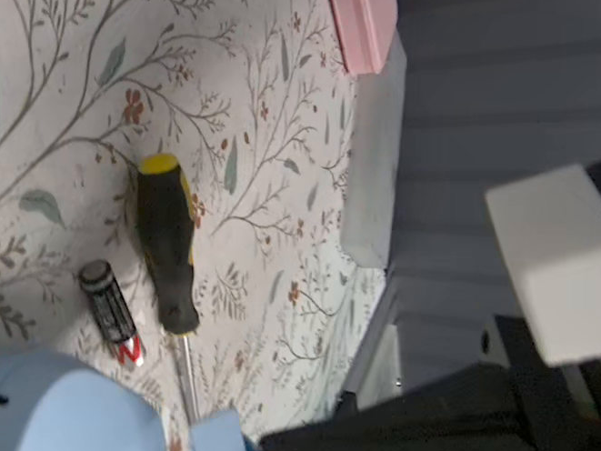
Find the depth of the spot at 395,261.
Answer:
approximately 78.0 centimeters
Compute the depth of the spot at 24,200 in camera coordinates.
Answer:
approximately 19.9 centimeters
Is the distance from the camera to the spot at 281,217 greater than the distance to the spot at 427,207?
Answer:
no
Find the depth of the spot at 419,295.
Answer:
approximately 79.1 centimeters
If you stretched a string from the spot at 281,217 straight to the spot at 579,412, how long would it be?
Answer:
approximately 26.1 centimeters
